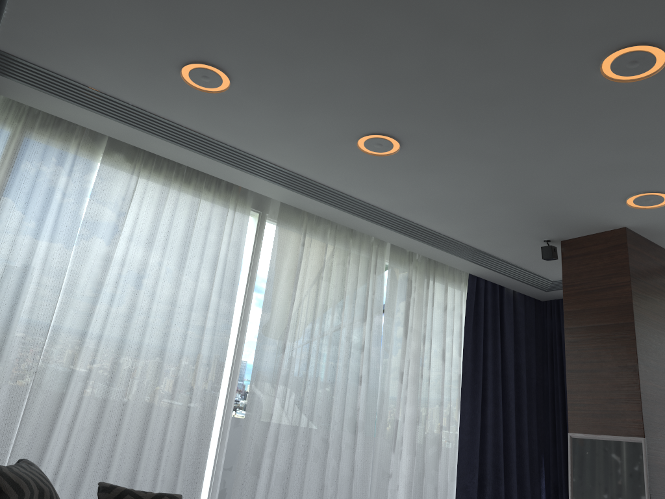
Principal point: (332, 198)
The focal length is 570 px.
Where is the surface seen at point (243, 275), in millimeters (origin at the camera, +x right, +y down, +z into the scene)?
(-647, 557, 4159)

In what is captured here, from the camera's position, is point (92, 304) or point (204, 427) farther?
point (204, 427)

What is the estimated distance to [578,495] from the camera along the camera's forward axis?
358 centimetres

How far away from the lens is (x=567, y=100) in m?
2.69

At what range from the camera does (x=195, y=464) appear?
11.5ft

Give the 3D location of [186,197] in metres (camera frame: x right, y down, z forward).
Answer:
(-1.01, -0.01, 3.97)

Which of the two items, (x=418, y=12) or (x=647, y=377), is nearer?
(x=418, y=12)

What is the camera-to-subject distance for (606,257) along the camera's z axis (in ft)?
13.0

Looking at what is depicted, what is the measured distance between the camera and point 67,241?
3.39m

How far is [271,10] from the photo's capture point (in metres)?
2.37

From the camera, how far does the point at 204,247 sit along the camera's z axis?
3.89 meters

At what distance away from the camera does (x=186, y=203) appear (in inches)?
155

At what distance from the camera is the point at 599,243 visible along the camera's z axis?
4.05m

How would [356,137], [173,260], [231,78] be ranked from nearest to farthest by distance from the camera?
[231,78]
[356,137]
[173,260]

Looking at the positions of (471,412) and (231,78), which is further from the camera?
(471,412)

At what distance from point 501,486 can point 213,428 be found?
264 cm

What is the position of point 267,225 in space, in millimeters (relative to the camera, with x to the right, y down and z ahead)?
(-508, 209, 4462)

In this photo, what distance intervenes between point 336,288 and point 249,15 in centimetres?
254

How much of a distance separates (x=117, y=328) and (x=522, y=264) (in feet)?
10.7

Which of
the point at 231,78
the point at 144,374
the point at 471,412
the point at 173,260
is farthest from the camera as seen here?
the point at 471,412

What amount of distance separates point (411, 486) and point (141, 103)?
133 inches

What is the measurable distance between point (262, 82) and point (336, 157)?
2.68ft

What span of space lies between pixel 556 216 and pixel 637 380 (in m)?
1.12
